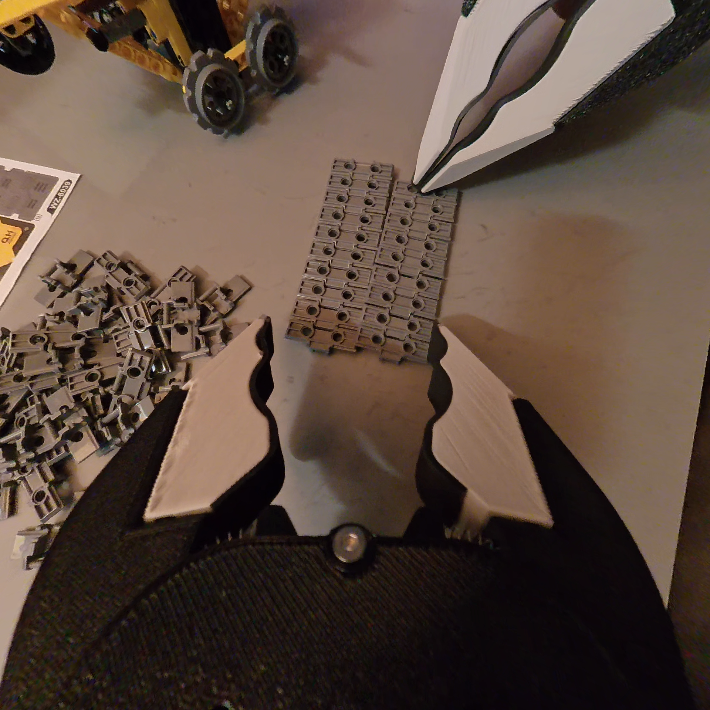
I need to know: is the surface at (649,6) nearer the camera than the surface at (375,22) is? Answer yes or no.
yes
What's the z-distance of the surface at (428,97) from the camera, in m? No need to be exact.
0.20 metres
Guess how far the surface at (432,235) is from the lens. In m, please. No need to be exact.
0.17 metres
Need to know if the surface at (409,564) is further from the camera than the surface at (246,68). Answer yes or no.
no
